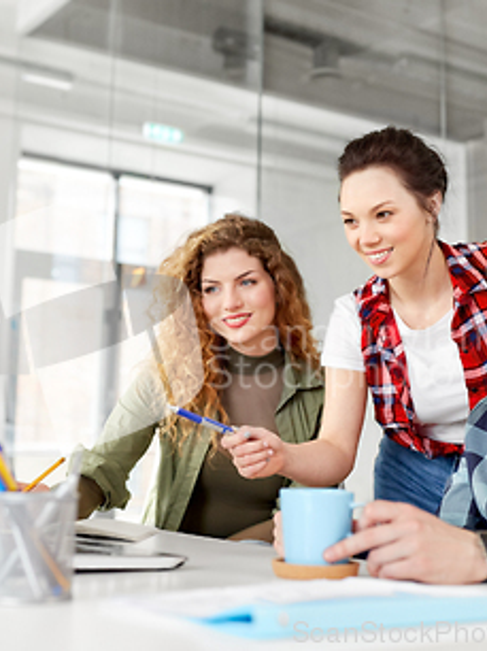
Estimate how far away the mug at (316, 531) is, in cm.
83.8
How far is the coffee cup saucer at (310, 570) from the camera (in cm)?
83.7
